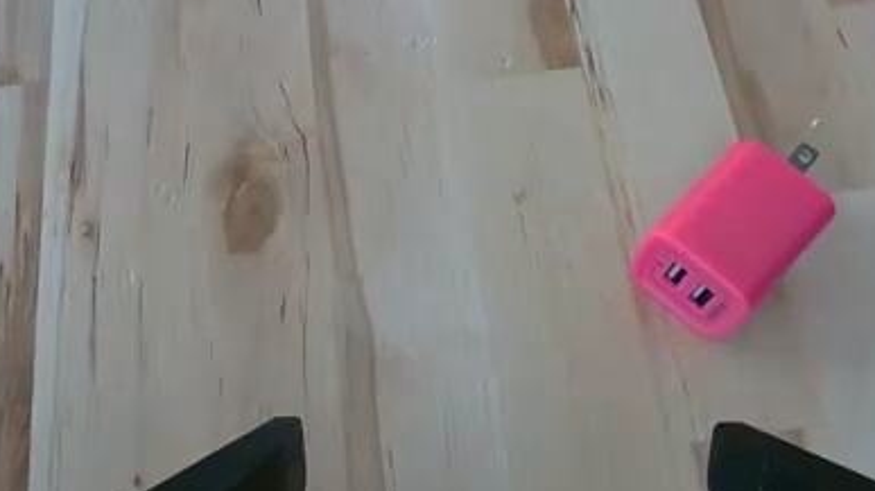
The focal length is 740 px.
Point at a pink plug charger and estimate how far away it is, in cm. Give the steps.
Position in the image: (749, 216)
Endpoints: (670, 309), (808, 148)
Apparent size = sqrt((808 - 670)**2 + (309 - 148)**2) = 212 px
Real size ~ 5.8 cm
Depth = focal length * real size / apparent size = 740 * 5.8 / 212 = 20.2 cm
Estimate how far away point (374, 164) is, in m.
0.230
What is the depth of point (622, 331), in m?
0.211
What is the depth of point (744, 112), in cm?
23.3
